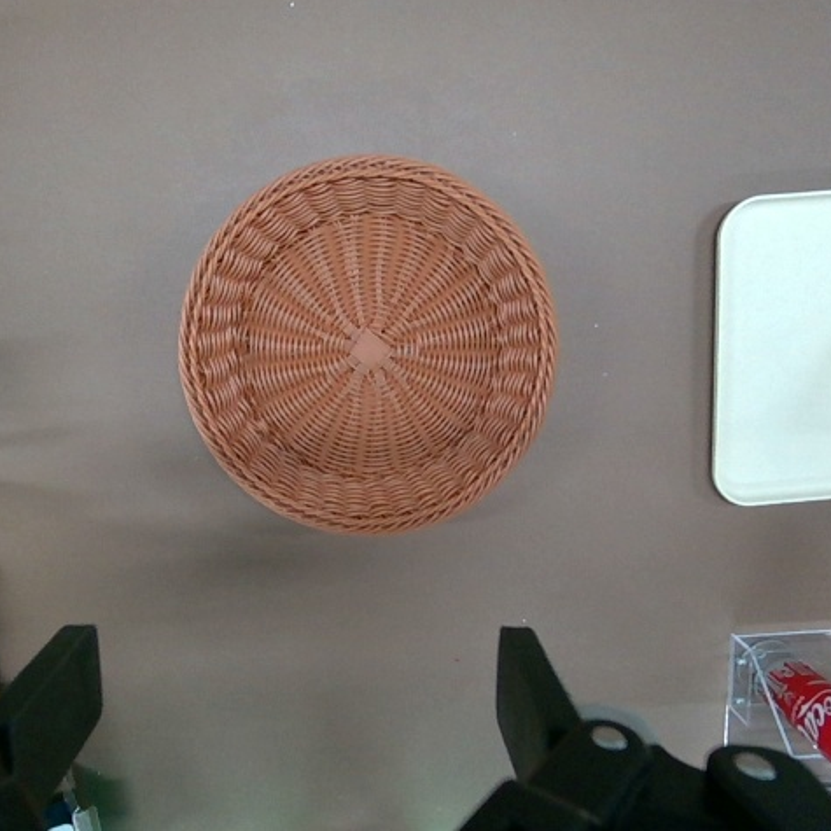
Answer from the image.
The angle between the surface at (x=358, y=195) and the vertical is 33°.
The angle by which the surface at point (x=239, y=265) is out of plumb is 36°.
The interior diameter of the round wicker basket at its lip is 27.4 cm.
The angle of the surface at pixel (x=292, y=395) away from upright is 86°.
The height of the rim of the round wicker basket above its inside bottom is 4.8 cm.
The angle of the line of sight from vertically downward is 12°.
